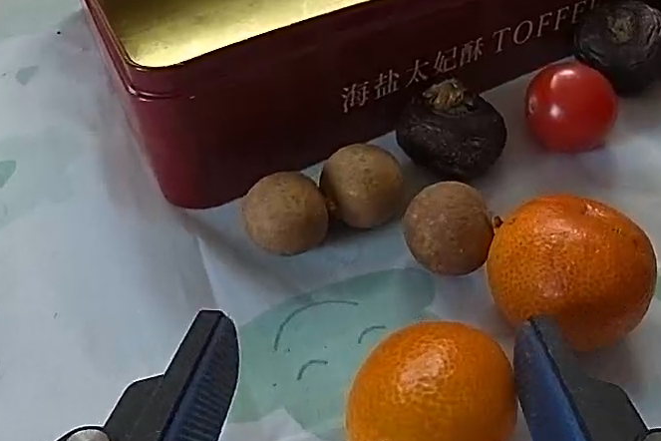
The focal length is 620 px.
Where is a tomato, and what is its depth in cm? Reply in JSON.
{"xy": [572, 108], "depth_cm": 18.8}
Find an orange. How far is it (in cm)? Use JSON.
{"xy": [429, 419], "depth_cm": 10.8}
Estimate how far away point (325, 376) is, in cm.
14.6
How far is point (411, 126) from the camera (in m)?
0.190
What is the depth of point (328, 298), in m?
0.163
